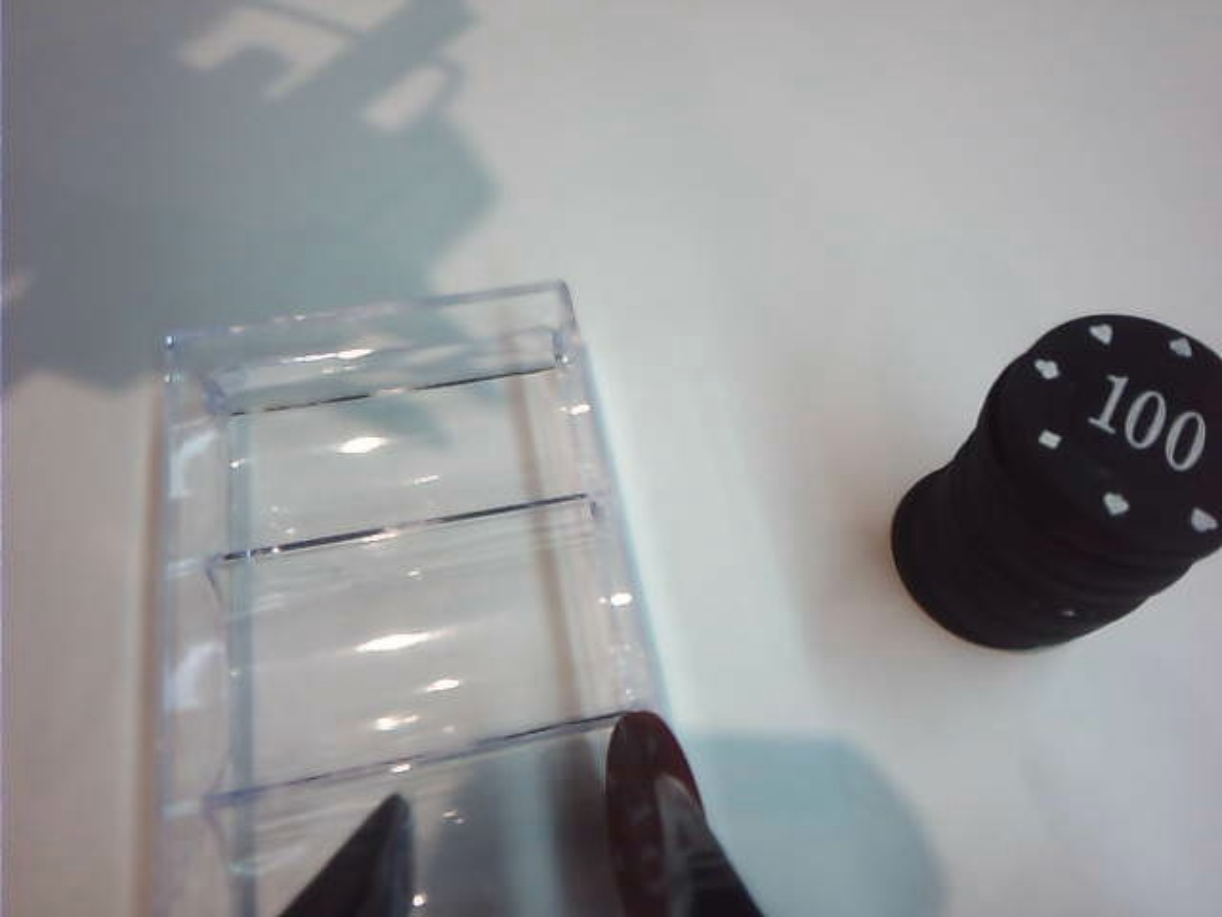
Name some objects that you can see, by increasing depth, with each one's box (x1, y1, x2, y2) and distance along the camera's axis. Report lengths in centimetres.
black poker chip: [892, 315, 1222, 650], 12.2 cm
clear plastic tray: [157, 285, 661, 917], 17.0 cm

